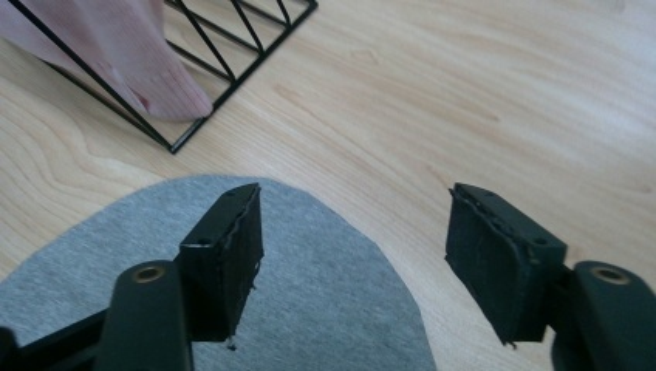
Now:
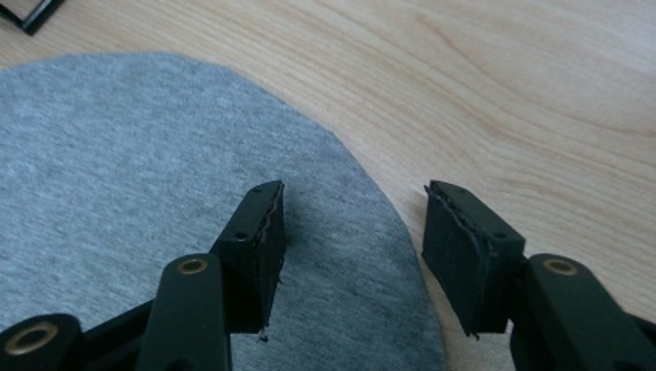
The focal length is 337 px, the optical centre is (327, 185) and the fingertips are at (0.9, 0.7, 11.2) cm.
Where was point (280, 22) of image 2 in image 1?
[340, 162]
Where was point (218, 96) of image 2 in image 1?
[305, 214]
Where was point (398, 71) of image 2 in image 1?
[414, 203]
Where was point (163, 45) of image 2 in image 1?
[263, 170]
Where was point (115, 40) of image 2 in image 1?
[229, 163]
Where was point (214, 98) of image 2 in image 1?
[302, 214]
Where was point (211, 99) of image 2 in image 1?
[300, 215]
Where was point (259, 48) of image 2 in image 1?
[326, 179]
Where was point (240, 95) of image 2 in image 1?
[319, 214]
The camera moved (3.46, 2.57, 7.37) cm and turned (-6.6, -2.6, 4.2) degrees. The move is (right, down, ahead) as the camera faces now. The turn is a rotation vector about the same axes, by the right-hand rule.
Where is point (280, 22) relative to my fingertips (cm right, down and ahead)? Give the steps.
Match in image 1: (340, 162)
Lens distortion: small
Without the rotation = (340, 162) rotated by (6.6, 2.6, -4.2) degrees = (352, 121)
Parallax in y = 121 - 22 = 99 px
Pixels from centre = 121 - 185 = -64 px
Depth = (focal length × move down - pixels from centre × move ahead) / parallax = (337 × 2.57 - (-64) × 7.37) / 99 = (866.09 - (-471.68)) / 99 = 1337.77 / 99 = 13.5 cm
Right of the camera = (x - centre x) × depth / focal length = (280 - 327) × 13.5 / 337 = -1.9 cm
Down from the camera = (y - centre y) × depth / focal length = (22 - 185) × 13.5 / 337 = -6.5 cm
From the fingertips = (right, down, depth) - fingertips = (-1.9, -6.5, 13.5) - (0.9, 0.7, 11.2) = (-2.8, -7.2, 2.3) cm
Between the fingers? no
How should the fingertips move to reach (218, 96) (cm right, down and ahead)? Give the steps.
Match in image 1: (305, 214)
Lens distortion: small
Without the rotation = (305, 214) rotated by (6.6, 2.6, -4.2) degrees = (321, 176)
Parallax in x = 321 - 218 = 103 px
Pixels from centre = 321 - 327 = -6 px
Depth = (focal length × move right - pixels from centre × move ahead) / parallax = (337 × 3.46 - (-6) × 7.37) / 103 = (1166.02 - (-44.22)) / 103 = 1210.24 / 103 = 11.7 cm
Right of the camera = (x - centre x) × depth / focal length = (218 - 327) × 11.7 / 337 = -3.8 cm
Down from the camera = (y - centre y) × depth / focal length = (96 - 185) × 11.7 / 337 = -3.1 cm
From the fingertips = (right, down, depth) - fingertips = (-3.8, -3.1, 11.7) - (0.9, 0.7, 11.2) = (-4.7, -3.8, 0.5) cm
Between the fingers? no
